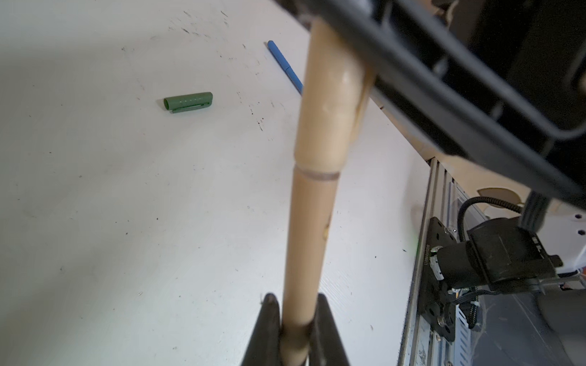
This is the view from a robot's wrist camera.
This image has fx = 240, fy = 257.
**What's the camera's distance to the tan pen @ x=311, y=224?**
2.5 in.

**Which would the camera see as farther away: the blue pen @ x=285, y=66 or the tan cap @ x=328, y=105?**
The blue pen.

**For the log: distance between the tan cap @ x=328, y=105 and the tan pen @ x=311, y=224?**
1.2 in.

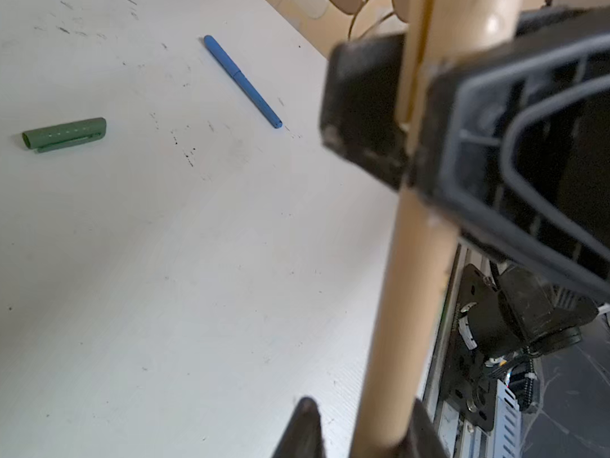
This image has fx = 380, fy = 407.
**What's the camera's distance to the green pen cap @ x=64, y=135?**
12.9 in.

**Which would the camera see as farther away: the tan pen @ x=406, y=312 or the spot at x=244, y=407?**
The spot at x=244, y=407.

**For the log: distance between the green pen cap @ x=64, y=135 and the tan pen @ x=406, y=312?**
13.5 in.

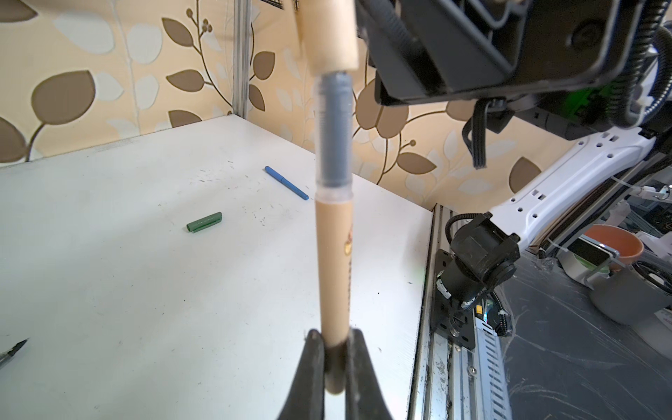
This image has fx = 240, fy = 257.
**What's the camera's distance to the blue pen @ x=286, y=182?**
21.8 in.

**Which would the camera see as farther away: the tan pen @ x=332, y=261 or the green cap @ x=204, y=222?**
The green cap.

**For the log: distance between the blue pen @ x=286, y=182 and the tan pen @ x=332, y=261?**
19.7 in.

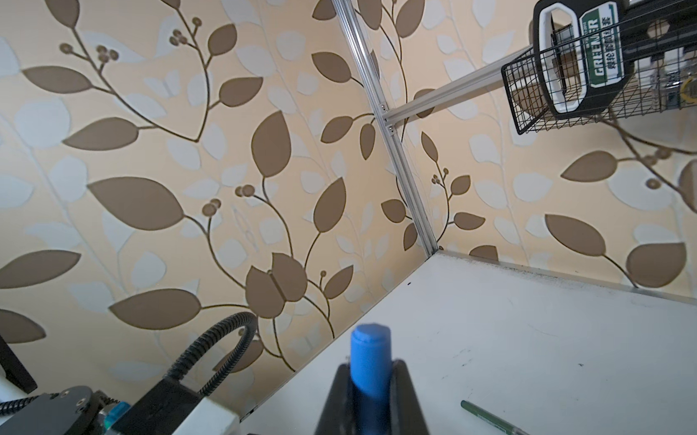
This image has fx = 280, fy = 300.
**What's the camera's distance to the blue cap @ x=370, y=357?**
3.1 in.

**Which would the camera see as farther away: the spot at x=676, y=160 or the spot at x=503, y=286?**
The spot at x=503, y=286.

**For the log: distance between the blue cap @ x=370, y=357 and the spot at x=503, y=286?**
25.3 in.

